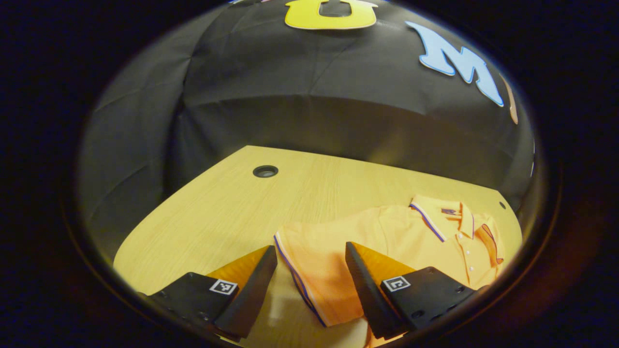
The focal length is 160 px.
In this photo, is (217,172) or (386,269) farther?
(217,172)

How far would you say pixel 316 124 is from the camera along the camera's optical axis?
1.341ft

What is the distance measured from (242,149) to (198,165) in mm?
346

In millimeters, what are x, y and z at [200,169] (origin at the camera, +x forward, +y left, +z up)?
(620, 533, 47)

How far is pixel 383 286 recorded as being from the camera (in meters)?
0.06

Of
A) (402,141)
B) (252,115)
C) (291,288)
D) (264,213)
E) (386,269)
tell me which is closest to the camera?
(386,269)

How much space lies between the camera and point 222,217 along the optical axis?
20.6 cm

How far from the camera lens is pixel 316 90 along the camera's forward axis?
0.35 meters

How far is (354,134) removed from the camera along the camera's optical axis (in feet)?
1.30

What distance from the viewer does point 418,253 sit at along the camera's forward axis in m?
0.16

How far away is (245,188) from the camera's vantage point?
0.933ft

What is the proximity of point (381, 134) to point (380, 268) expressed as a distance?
38.3 centimetres

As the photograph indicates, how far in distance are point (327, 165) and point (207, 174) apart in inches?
11.89

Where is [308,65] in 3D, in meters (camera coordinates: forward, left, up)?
(0.322, 0.005, 0.358)

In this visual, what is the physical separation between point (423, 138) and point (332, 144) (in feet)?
0.90

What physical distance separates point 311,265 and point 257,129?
460 mm

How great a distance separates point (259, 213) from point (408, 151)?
0.42 m

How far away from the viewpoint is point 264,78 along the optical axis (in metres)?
0.36

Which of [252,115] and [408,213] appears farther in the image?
[252,115]

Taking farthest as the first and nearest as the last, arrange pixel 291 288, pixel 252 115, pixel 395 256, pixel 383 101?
pixel 252 115 → pixel 383 101 → pixel 395 256 → pixel 291 288

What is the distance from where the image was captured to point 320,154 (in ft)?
1.49

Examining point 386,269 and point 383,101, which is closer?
point 386,269

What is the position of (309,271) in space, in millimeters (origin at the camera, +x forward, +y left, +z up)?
(146, 1, -120)
